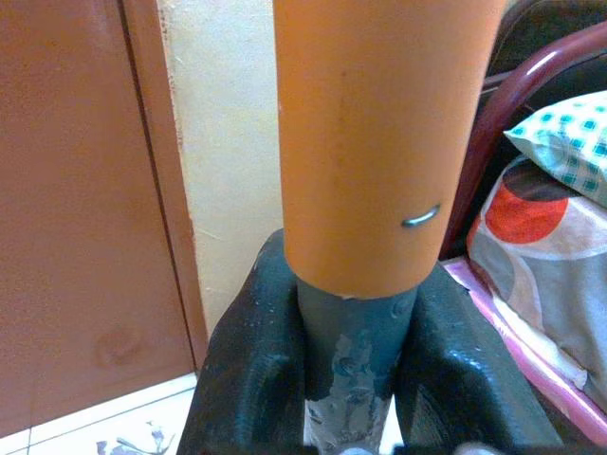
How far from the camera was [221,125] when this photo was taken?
558 millimetres

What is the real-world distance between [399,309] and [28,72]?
0.53m

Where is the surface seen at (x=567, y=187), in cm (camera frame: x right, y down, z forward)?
(38.4, -6.1, 57.2)

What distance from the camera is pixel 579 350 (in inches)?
22.35

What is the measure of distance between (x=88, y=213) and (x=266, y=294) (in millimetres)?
589

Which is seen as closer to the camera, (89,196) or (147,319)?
(89,196)

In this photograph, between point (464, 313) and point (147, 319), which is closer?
point (464, 313)

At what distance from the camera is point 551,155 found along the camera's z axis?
0.57 meters

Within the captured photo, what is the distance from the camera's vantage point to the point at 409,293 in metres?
0.06

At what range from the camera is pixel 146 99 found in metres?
0.50

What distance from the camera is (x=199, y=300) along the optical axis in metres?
0.76

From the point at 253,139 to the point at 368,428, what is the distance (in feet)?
1.79

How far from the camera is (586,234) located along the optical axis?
544 mm

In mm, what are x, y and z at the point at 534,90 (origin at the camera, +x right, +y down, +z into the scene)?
(351, -214, 599)

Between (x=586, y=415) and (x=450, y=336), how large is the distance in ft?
2.21

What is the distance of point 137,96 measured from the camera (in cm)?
49.1

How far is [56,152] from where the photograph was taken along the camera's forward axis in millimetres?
497

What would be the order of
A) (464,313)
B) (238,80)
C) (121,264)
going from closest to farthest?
(464,313) < (238,80) < (121,264)

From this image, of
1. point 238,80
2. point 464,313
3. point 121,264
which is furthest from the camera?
point 121,264

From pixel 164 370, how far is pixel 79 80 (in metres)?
0.63

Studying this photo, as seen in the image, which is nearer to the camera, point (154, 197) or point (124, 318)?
point (154, 197)

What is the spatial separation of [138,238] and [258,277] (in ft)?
2.00

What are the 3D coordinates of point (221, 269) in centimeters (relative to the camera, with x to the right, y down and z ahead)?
(-16.3, 7.8, 72.9)
